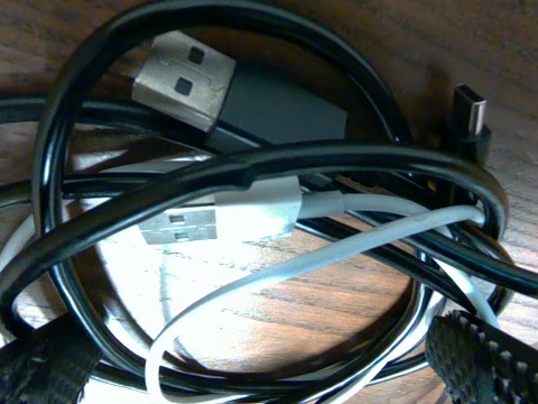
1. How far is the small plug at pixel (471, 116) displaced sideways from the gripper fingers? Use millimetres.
right: 43
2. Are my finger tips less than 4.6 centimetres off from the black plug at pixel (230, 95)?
No
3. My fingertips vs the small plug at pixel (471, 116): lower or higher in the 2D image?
Lower
